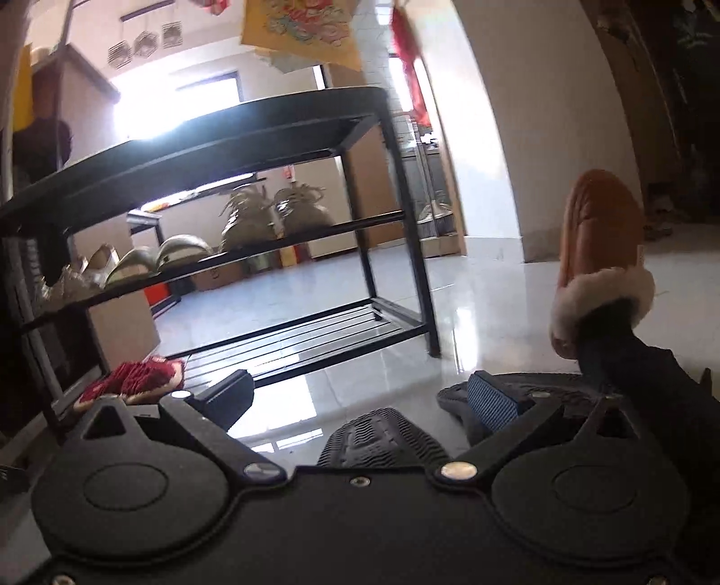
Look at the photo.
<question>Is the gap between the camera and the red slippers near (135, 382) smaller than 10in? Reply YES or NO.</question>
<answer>NO</answer>
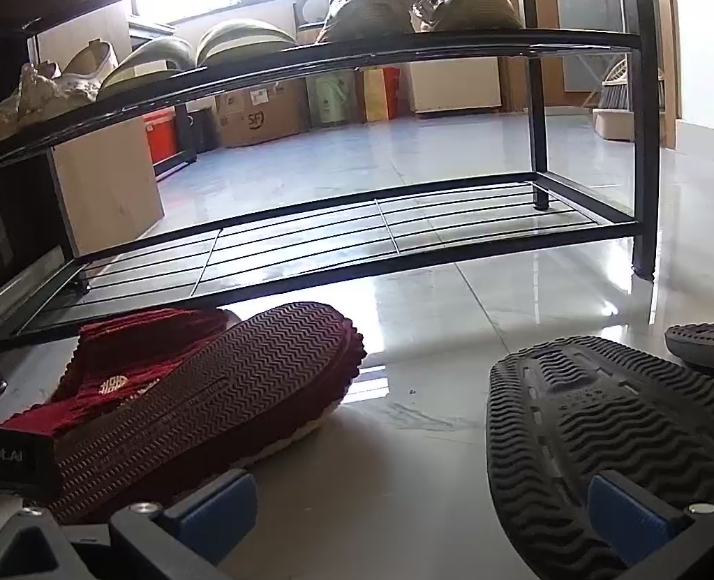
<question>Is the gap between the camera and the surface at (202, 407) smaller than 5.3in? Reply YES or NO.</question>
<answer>NO</answer>
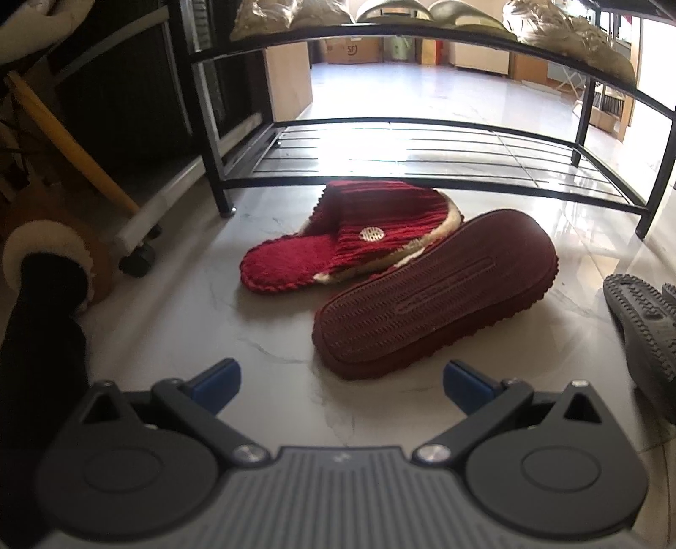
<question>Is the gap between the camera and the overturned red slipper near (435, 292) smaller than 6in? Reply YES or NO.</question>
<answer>NO</answer>
